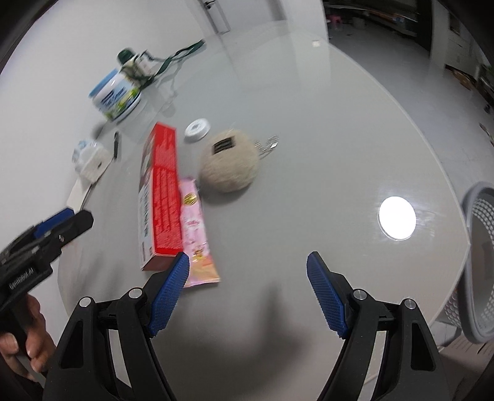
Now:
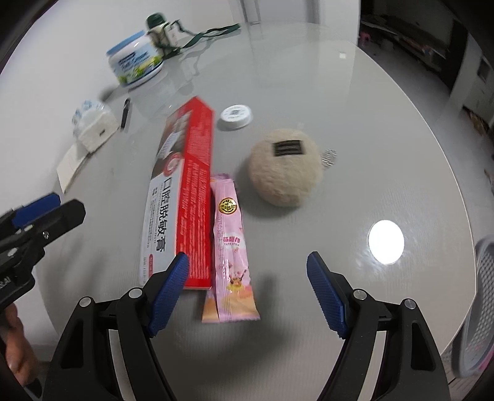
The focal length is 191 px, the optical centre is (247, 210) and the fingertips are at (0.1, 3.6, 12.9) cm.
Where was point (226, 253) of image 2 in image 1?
[189, 233]
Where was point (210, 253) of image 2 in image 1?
[180, 234]
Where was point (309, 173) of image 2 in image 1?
[240, 160]
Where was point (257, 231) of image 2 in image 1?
[214, 214]
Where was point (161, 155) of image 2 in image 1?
[142, 173]
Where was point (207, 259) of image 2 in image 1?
[177, 238]
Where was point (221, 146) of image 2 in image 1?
[188, 156]
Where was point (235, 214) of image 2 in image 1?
[195, 204]
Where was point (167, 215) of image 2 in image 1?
[147, 213]
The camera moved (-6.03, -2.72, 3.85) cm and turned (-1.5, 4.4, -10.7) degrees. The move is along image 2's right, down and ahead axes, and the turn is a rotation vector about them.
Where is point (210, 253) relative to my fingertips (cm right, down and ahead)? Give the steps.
In image 1: (180, 234)
Lens distortion: too large to triangulate
Depth by eye ≈ 14.0 cm
Right of the camera = (x - centre x) × depth / focal length = (210 - 247) × 14.0 / 191 = -2.7 cm
Down from the camera = (y - centre y) × depth / focal length = (253 - 210) × 14.0 / 191 = 3.2 cm
From the fingertips = (right, down, depth) - fingertips = (-2.7, 3.2, 14.0) - (0.1, 3.6, 12.9) = (-2.8, -0.4, 1.1) cm
Between the fingers? maybe
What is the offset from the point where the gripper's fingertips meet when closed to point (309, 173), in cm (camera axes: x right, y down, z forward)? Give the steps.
In image 1: (240, 160)
Lens distortion: small
With the camera's turn undone = (240, 160) rotated by (1.5, -4.4, 10.7) degrees = (235, 153)
Parallax in x = 235 - 309 = -74 px
Pixels from centre = 235 - 247 = -12 px
Depth = (focal length × move right - pixels from centre × move ahead) / parallax = (191 × (-6.03) - (-12) × 3.85) / (-74) = (-1151.73 - (-46.2)) / (-74) = -1105.53 / (-74) = 14.9 cm
Right of the camera ≈ 5.1 cm
Down from the camera ≈ -3.0 cm
From the fingertips = (right, down, depth) - fingertips = (5.1, -3.0, 14.9) - (0.1, 3.6, 12.9) = (5.0, -6.6, 2.0) cm
Between the fingers? no
